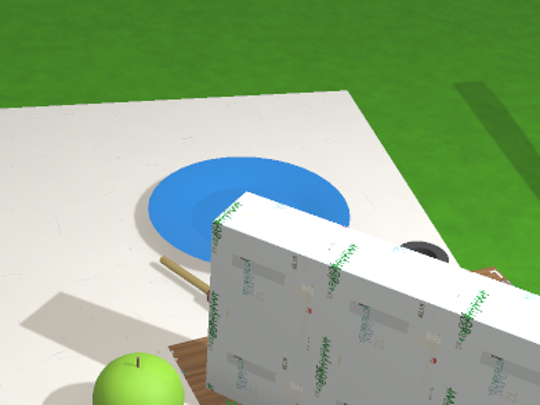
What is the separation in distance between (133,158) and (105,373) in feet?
1.535

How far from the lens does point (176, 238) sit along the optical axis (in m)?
1.086

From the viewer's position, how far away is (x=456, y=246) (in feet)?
7.592

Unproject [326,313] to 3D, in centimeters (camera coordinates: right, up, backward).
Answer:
(4.5, -8.8, -79.7)

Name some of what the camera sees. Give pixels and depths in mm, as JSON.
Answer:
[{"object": "box", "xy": [387, 353], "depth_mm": 785}]

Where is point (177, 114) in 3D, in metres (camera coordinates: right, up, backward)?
(-0.127, 0.121, -1.358)

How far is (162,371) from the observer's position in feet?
2.728

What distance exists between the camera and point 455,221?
7.879 ft

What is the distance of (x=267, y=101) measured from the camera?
1.405 meters

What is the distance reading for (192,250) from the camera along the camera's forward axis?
3.501ft

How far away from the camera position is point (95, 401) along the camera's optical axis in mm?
827

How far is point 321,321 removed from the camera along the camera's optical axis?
2.638 feet
